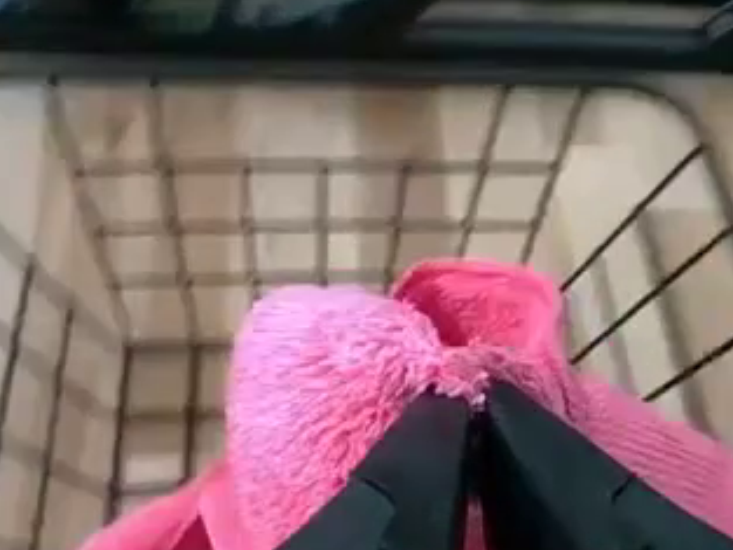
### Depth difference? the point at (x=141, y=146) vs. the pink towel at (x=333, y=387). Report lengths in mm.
245

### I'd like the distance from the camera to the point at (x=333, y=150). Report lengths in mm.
364

